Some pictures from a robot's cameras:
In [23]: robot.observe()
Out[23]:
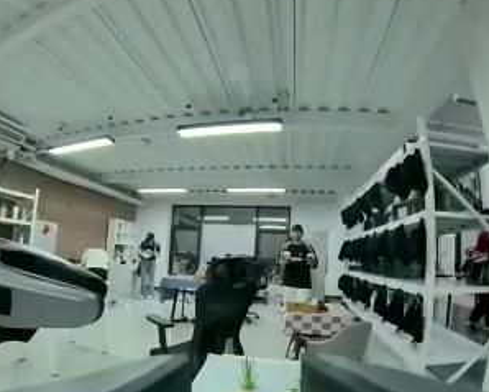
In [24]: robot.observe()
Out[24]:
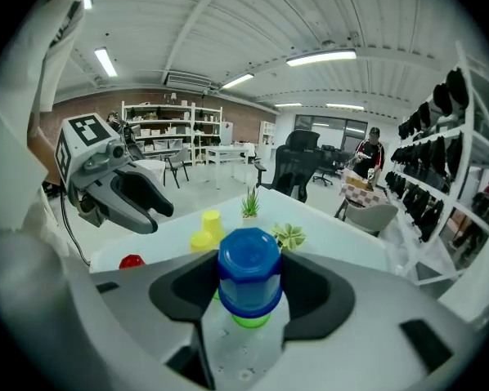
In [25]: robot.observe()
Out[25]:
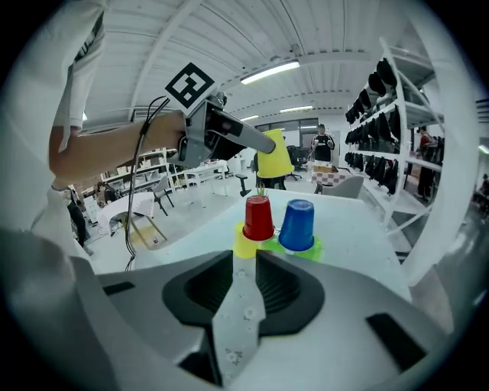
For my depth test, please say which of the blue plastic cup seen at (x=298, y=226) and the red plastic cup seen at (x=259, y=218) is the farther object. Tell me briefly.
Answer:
The more distant is the red plastic cup.
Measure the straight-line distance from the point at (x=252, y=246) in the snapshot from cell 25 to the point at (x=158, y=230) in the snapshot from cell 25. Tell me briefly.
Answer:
Looks like 1.65 metres.
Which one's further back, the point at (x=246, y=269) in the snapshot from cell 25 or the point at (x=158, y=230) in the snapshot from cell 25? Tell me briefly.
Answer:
The point at (x=158, y=230) in the snapshot from cell 25, it's more distant.
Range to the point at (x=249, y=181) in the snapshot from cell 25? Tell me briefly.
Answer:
The depth is 4.05 metres.
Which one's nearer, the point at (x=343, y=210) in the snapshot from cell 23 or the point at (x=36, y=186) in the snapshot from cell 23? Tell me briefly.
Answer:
The point at (x=343, y=210) in the snapshot from cell 23 is closer to the camera.
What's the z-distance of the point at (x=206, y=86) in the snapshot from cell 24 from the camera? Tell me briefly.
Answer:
Its depth is about 2.92 metres.
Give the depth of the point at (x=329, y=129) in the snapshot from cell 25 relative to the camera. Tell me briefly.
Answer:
The depth is 4.01 metres.
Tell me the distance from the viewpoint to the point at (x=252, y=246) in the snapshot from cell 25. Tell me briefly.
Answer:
Depth: 0.27 metres.
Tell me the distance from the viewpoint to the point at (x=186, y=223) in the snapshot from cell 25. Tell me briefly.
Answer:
Estimated at 1.86 metres.
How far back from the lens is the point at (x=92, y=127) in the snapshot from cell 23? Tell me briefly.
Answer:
Roughly 3.33 metres.
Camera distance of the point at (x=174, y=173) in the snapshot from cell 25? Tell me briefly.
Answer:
Roughly 3.64 metres from the viewpoint.
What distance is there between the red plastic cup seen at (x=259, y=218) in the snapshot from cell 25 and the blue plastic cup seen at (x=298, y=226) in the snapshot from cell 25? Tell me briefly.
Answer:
They're about 0.07 metres apart.
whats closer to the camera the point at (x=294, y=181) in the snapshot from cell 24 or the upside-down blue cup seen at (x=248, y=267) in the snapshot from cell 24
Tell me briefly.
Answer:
The upside-down blue cup seen at (x=248, y=267) in the snapshot from cell 24 sits closer.
